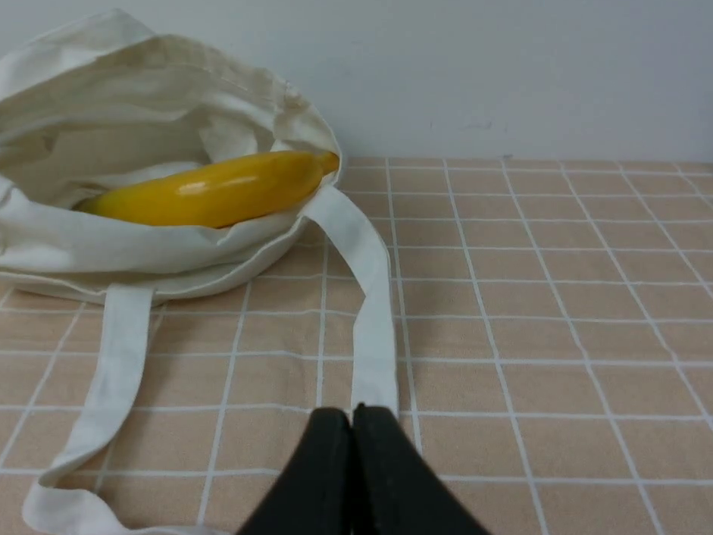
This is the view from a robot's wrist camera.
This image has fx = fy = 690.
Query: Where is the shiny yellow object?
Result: Inside the white cloth bag
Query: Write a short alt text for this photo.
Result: An open white cloth bag with a shiny yellow object in it lies on a tan surface marked with a pale grid.
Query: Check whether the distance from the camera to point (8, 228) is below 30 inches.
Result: Yep.
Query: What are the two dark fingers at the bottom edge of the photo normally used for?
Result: They are used for gripping and picking up objects.
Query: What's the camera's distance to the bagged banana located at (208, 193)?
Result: 15.9 inches.
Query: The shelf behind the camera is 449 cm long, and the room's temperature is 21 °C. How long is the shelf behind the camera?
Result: 449 cm
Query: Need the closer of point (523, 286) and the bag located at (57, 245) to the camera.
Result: The bag located at (57, 245).
